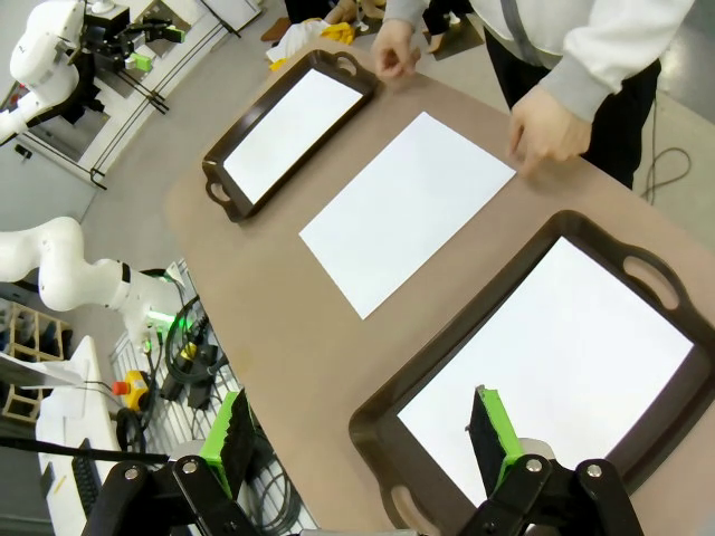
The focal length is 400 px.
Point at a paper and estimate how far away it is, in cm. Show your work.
Pixel: (430, 179)
Endpoints: (331, 277), (469, 142)
Apparent size = √((469 − 331)² + (277 − 142)²) = 193 px
Real size ≈ 29.4 cm
Depth = focal length × real size / apparent size = 400 × 29.4 / 193 = 60.9 cm
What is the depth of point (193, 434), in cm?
81.8
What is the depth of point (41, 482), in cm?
104.3
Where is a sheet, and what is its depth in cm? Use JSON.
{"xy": [318, 99], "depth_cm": 78.0}
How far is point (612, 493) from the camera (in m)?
0.077
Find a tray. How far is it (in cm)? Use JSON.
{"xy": [398, 460], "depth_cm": 45.2}
